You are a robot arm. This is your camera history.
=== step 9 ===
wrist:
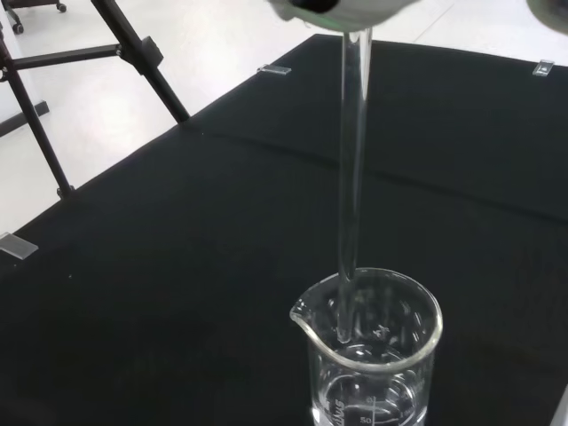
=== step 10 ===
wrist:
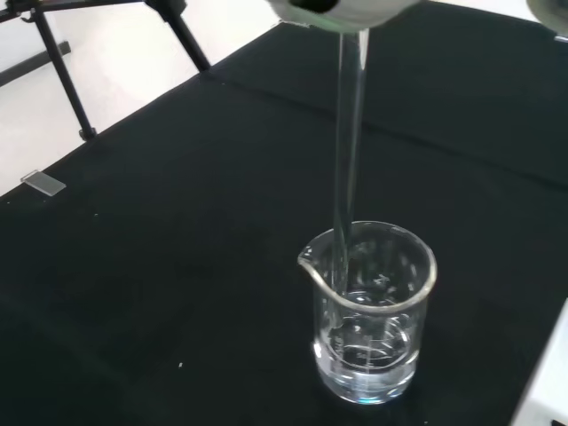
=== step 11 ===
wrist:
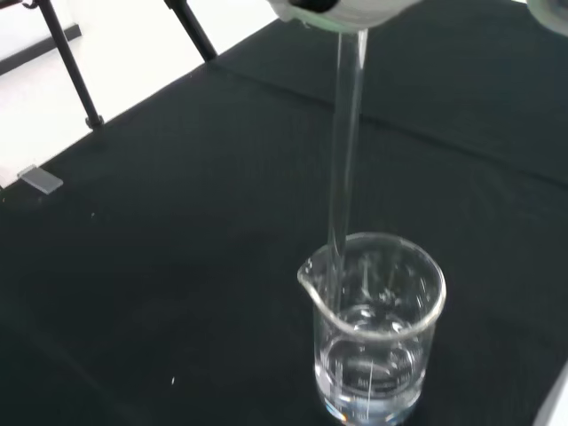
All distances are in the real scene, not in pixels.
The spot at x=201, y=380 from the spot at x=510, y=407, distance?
Straight-line distance, the spot at x=201, y=380 to the spot at x=510, y=407: 0.185 metres.
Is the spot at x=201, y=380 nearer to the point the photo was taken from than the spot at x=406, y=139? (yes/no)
yes
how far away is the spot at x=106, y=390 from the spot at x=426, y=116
The Euclidean distance from the spot at x=426, y=116 to the spot at x=106, y=390 measures 0.381 metres.
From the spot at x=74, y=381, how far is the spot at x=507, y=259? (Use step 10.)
In the real scene, the spot at x=74, y=381 and the spot at x=507, y=259 are separated by 0.321 metres, point to point.
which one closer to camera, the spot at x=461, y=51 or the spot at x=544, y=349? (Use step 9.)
When the spot at x=461, y=51 and the spot at x=544, y=349 are compared by distance to the camera, the closer is the spot at x=544, y=349.
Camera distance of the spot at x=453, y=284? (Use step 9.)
Relative to the camera, the spot at x=453, y=284 sits at a depth of 0.409 metres.
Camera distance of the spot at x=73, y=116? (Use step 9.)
From where the picture was taken, the spot at x=73, y=116 is about 2.207 metres away.
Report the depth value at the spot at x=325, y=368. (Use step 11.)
The estimated depth of the spot at x=325, y=368 from the camera is 0.293 metres.
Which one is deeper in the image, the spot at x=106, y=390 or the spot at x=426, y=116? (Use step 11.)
Measured from the camera, the farther of the spot at x=426, y=116 and the spot at x=106, y=390 is the spot at x=426, y=116.
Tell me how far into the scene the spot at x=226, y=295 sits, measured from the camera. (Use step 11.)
The distance from the camera to the spot at x=226, y=295 is 0.389 metres.
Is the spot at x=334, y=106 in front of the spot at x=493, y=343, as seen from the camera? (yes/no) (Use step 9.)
no
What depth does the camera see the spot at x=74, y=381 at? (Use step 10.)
From where the picture was taken, the spot at x=74, y=381 is about 0.355 metres away.
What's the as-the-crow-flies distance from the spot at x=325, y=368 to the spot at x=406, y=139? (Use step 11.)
The segment joining the spot at x=325, y=368 and the spot at x=406, y=139 has a length of 0.284 metres.
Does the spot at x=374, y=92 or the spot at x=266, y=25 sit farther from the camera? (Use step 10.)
As for the spot at x=374, y=92 and the spot at x=266, y=25, the farther away is the spot at x=266, y=25.
